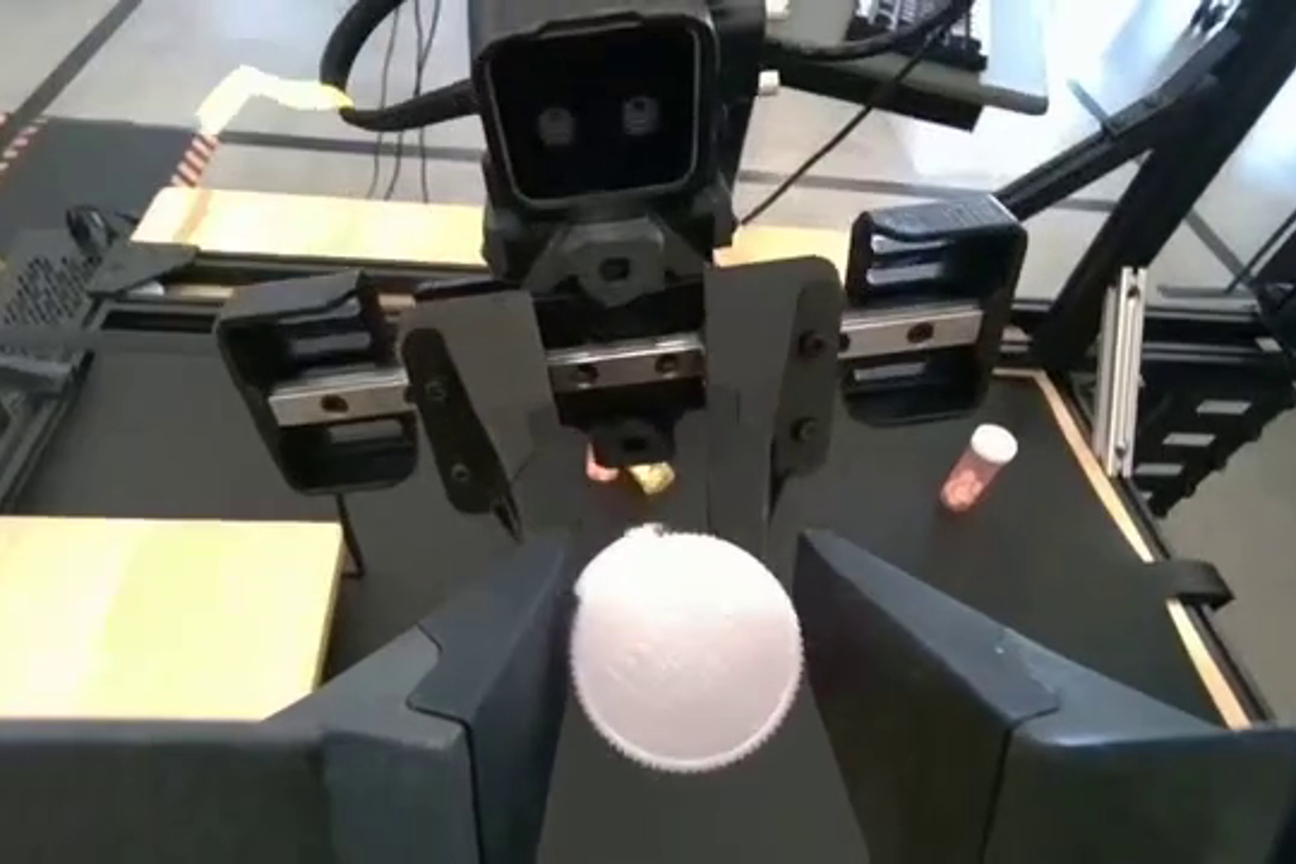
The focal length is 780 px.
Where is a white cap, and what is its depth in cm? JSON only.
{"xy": [687, 637], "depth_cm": 9.1}
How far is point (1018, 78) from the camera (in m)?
0.856
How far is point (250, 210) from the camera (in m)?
0.663
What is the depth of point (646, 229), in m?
0.178
